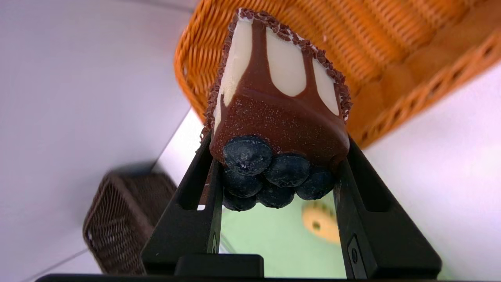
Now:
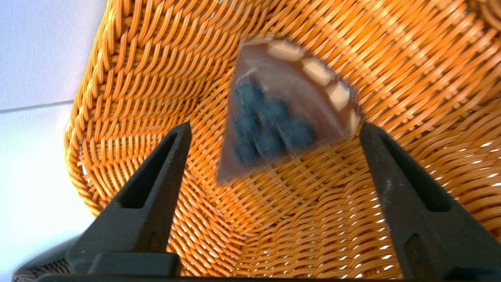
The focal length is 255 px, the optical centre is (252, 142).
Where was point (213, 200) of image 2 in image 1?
hidden
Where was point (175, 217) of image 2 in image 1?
hidden
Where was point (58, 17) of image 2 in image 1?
out of view
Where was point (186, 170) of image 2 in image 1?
hidden
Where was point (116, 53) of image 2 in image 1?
out of view
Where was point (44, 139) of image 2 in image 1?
[167, 40]
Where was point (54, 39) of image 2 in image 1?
out of view
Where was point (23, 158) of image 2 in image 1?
[152, 52]
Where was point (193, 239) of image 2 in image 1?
hidden
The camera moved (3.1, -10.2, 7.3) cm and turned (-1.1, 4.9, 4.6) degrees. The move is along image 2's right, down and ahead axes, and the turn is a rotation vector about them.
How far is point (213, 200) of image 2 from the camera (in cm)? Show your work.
In image 1: hidden, so can't triangulate
Estimated depth ≈ 24.2 cm
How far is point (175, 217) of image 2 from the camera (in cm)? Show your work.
In image 1: hidden, so can't triangulate
Estimated depth ≈ 22.9 cm
